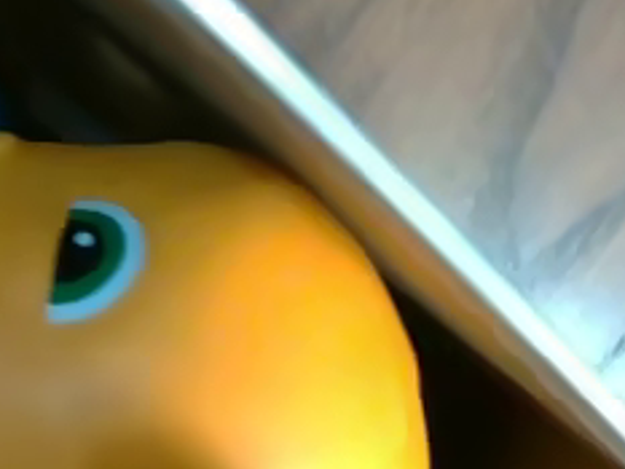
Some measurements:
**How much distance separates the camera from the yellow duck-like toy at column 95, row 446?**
0.084 meters

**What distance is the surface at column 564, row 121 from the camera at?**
0.176 meters

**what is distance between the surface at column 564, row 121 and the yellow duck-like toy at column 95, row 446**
0.125 meters

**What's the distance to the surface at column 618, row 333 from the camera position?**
0.187 meters

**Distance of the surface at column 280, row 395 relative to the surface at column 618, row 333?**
0.123 meters

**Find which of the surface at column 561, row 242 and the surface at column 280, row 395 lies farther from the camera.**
the surface at column 561, row 242

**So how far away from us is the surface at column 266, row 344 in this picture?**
0.088 meters

